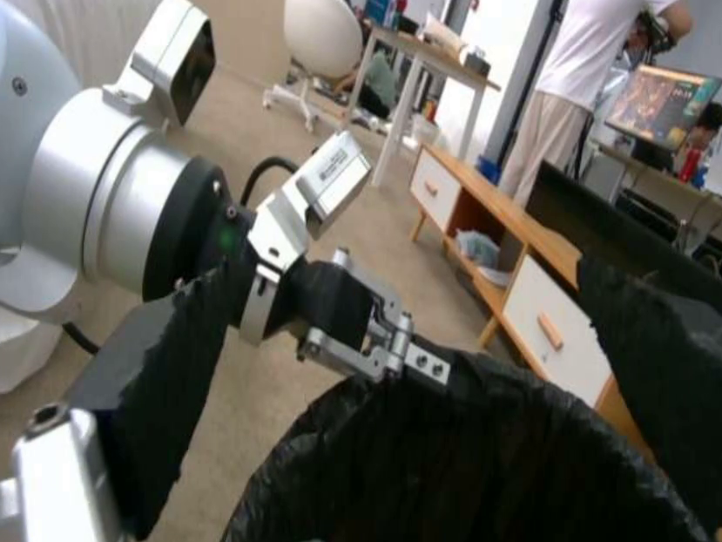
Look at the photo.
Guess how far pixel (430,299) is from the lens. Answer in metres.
1.766

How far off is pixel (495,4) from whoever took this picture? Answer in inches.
156.9

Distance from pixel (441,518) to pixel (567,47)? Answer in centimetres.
234.7

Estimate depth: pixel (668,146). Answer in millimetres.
2410

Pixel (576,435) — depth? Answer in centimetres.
24.1

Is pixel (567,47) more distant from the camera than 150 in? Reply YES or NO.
NO.

